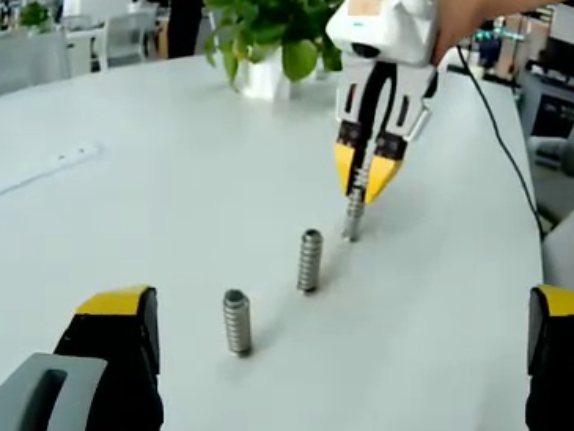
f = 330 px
Between point 93,10 and point 408,235, the nearer to the camera turns out to be point 408,235.
The z-distance from the camera to point 91,114 is 56.5 cm.
Measured from the camera, the farther of point 280,76 and point 518,191 is point 280,76.
Measured in 3D, the distance from point 88,206 to point 195,85 is 55.4 cm.
The depth of point 88,206 is 32.9 cm.
The depth of point 195,85 is 78.2 cm.
